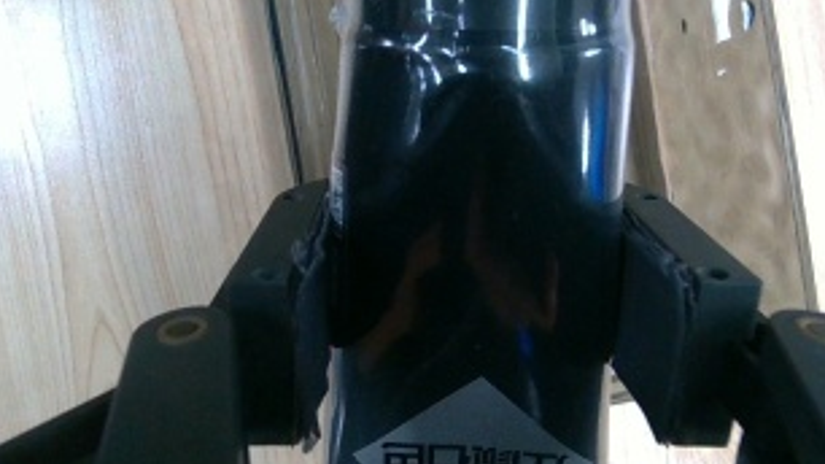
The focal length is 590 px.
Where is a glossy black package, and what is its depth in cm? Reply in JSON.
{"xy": [475, 195], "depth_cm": 7.8}
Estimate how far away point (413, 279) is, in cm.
8.1
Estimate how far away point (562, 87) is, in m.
0.077
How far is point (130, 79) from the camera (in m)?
0.241
